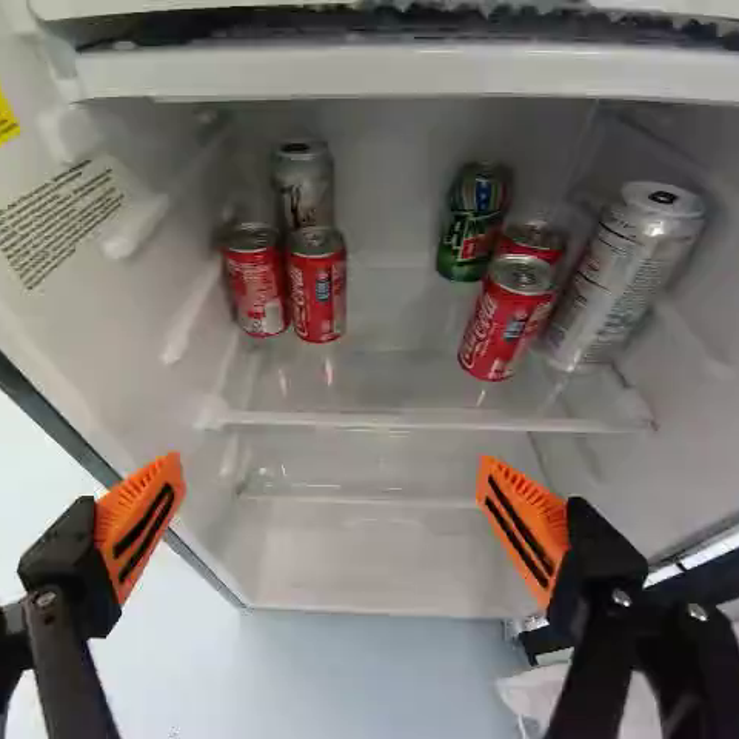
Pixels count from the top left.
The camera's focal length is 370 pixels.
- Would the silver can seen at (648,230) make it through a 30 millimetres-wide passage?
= No.
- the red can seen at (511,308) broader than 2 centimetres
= Yes.
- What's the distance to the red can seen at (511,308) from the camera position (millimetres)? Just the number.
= 285
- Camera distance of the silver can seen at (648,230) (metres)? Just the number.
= 0.250
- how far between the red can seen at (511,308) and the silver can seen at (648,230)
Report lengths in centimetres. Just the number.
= 10.0
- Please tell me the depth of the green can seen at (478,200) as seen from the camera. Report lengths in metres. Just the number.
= 0.382
